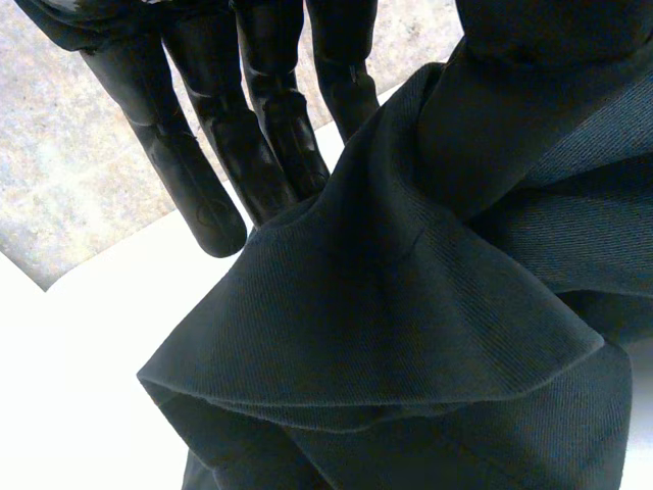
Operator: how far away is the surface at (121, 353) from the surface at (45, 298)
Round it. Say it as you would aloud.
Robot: twenty-eight centimetres
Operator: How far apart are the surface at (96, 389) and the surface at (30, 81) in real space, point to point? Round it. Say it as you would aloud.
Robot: forty-four centimetres
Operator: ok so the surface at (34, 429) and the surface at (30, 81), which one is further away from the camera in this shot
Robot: the surface at (30, 81)
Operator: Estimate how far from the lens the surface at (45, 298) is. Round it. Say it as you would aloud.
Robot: sixty-one centimetres
